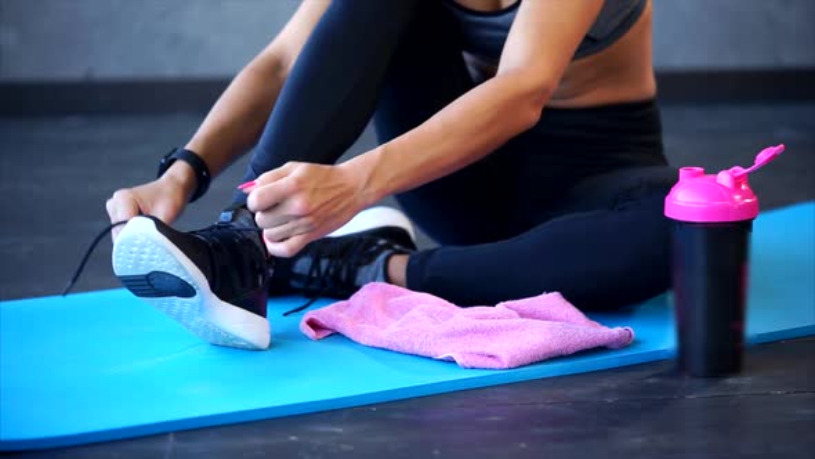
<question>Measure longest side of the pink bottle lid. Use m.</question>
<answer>0.13 meters.</answer>
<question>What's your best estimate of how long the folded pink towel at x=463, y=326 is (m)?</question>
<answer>0.37 meters.</answer>
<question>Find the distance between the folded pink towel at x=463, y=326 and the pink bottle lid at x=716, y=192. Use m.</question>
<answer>0.36 meters.</answer>
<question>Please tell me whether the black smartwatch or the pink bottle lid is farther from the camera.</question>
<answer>The black smartwatch.</answer>
